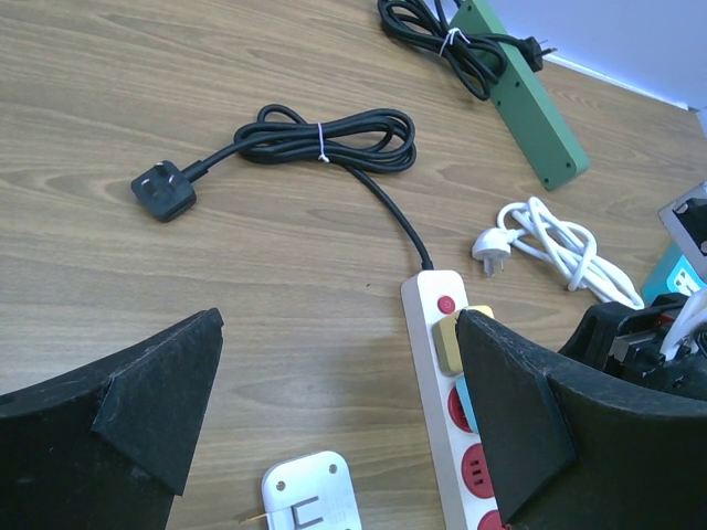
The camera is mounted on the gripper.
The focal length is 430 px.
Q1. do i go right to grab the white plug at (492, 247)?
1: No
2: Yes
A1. 2

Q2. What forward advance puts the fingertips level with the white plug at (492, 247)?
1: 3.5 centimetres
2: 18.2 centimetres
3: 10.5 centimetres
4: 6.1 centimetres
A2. 2

